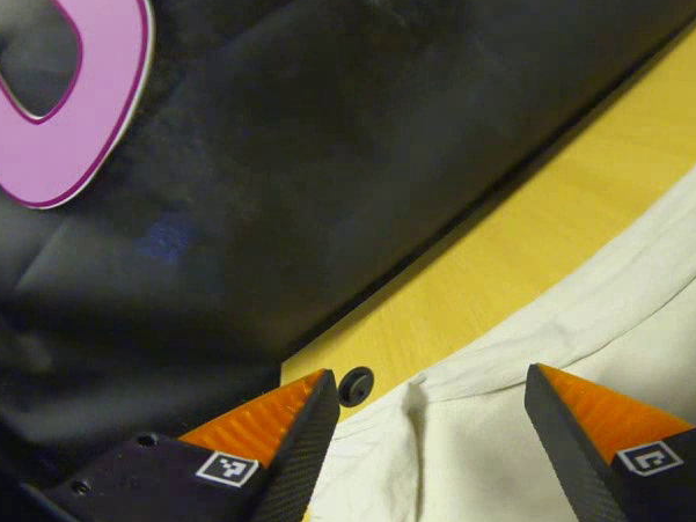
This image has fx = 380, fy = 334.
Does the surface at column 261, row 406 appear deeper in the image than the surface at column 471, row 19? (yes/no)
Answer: no
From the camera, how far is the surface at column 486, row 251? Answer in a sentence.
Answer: The surface at column 486, row 251 lies at roughly 14.2 inches from the camera.
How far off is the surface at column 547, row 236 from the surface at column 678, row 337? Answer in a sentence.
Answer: The straight-line distance between the surface at column 678, row 337 and the surface at column 547, row 236 is 7.1 inches.
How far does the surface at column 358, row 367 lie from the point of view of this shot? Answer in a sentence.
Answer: In camera coordinates, the surface at column 358, row 367 has a depth of 15.1 inches.
